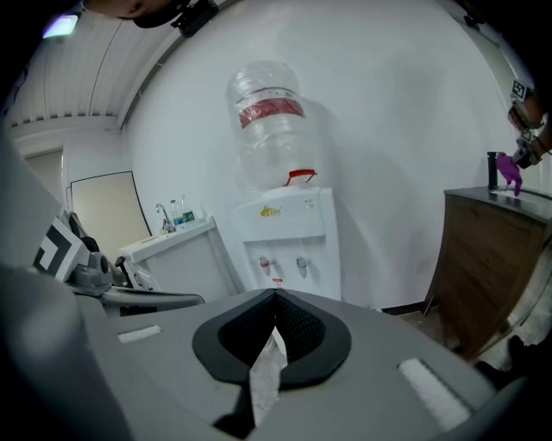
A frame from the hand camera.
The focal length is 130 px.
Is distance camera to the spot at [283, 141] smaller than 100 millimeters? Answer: No.
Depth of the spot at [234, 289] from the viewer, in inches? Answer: Around 35.1 inches.
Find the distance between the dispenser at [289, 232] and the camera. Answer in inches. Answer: Around 12.3 inches.
